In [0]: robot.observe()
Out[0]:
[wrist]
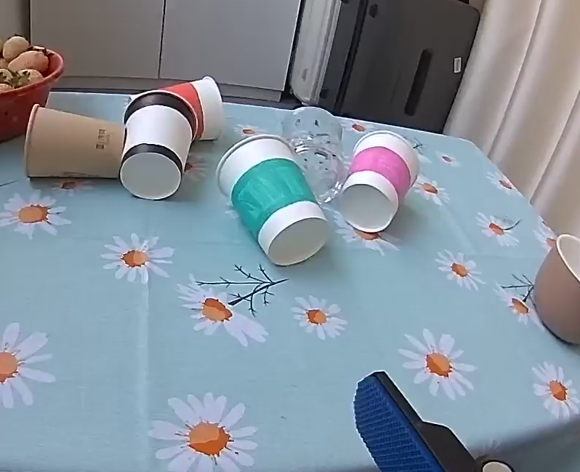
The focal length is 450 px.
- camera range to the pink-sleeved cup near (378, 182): 41 cm
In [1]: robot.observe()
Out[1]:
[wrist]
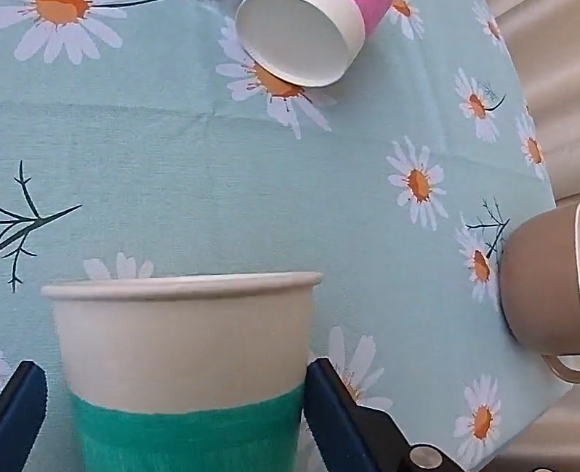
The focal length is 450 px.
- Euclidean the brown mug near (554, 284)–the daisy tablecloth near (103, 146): 26 cm
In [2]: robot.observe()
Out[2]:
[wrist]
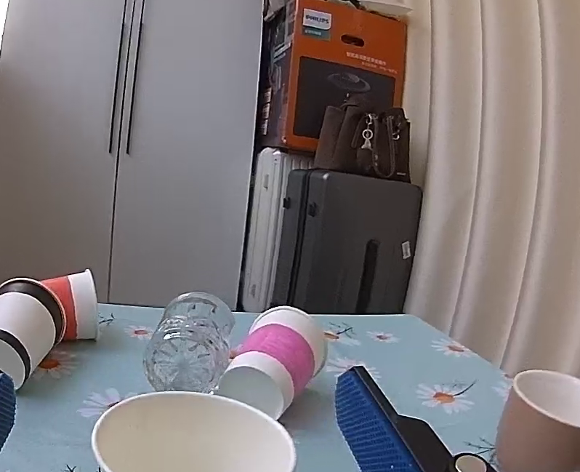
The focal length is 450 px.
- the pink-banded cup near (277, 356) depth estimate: 33 cm
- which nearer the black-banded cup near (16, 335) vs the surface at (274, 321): the black-banded cup near (16, 335)
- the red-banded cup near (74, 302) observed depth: 39 cm
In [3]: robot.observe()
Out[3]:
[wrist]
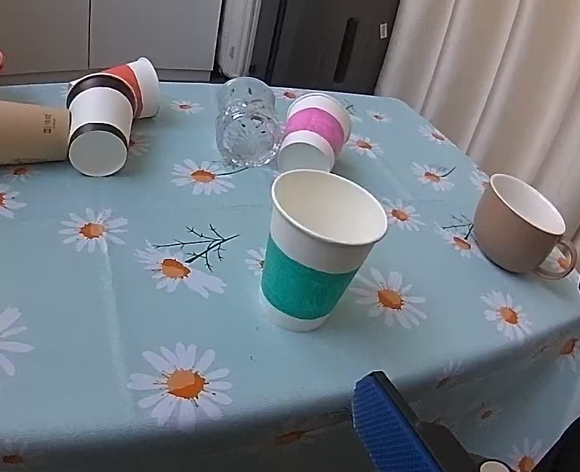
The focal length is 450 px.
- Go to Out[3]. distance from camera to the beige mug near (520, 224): 41 cm
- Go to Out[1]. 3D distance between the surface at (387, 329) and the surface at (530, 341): 14 cm
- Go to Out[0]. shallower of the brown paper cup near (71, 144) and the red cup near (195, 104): the brown paper cup
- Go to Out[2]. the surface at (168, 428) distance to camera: 17 cm
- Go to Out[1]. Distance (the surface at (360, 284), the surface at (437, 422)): 10 cm
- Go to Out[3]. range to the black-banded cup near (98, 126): 36 cm
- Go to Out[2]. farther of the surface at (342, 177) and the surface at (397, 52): the surface at (397, 52)
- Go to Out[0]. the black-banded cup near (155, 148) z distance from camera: 36 cm
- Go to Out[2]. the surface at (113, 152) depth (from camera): 154 cm
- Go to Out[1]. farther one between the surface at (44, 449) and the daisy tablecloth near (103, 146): the daisy tablecloth near (103, 146)
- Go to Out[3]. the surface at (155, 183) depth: 41 cm
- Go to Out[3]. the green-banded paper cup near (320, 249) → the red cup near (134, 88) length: 31 cm
